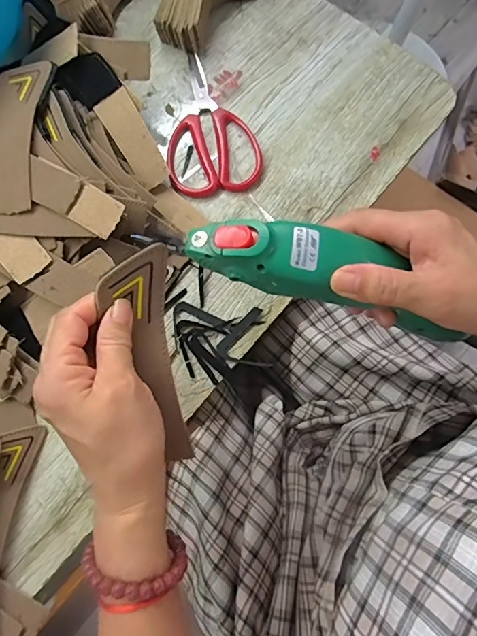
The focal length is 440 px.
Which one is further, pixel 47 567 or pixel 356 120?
pixel 356 120

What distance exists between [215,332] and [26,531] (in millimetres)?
237

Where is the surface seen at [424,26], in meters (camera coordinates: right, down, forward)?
(0.529, -0.833, 1.238)

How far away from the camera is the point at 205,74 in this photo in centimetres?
49.1

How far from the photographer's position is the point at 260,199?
18.20 inches

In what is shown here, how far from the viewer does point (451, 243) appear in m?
0.251

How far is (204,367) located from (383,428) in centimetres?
16.2

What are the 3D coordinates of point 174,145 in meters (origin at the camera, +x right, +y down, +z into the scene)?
(-0.070, -0.190, 0.473)

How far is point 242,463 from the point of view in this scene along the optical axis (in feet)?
1.415

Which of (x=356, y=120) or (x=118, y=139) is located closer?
(x=118, y=139)

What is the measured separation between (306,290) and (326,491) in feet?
0.720

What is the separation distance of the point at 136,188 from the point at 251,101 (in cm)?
18.0

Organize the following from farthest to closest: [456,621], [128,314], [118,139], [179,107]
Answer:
[179,107] → [118,139] → [128,314] → [456,621]

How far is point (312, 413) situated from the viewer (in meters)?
0.477

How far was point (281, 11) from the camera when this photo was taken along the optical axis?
517mm

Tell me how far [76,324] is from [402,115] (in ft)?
1.395

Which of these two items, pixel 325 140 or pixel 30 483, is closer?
pixel 30 483

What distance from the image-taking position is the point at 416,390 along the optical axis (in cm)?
44.8

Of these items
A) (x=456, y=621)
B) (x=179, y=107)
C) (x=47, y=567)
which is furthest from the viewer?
(x=179, y=107)

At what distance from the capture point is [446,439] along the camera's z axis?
377 mm

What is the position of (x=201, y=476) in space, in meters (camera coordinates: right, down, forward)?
(-0.034, 0.141, 0.406)

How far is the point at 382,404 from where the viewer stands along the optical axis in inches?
17.41

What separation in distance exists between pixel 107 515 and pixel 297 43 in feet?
1.716
